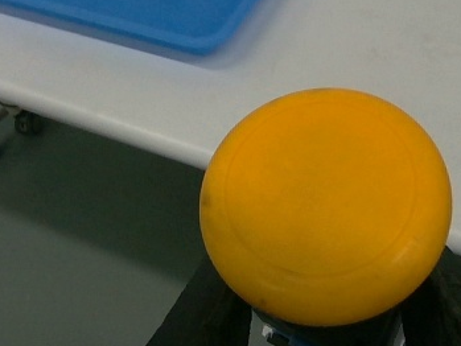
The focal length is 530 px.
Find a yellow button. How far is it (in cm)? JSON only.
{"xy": [326, 197], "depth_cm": 7.2}
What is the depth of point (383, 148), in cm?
7.6
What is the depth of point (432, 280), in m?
0.079
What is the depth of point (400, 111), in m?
0.083
